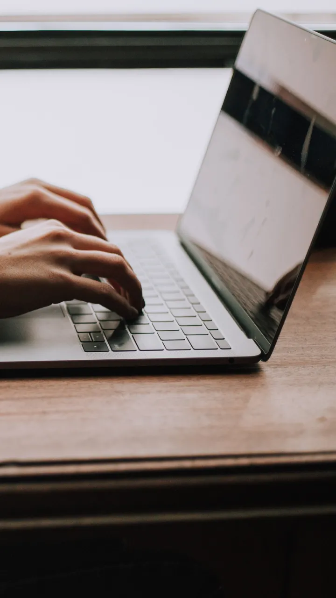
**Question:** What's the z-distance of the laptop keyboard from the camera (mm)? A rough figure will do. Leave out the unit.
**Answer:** 703

